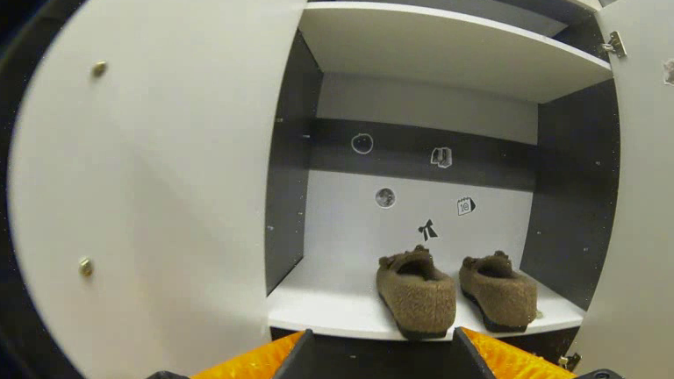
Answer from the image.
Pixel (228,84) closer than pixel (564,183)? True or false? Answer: true
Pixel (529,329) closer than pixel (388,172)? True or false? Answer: true
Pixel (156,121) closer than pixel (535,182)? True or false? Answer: true
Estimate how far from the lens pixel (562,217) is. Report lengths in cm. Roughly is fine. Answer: 38
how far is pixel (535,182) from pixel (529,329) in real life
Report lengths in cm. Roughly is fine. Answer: 38
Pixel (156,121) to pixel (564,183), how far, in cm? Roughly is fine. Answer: 57
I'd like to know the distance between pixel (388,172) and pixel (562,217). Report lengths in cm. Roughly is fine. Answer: 36
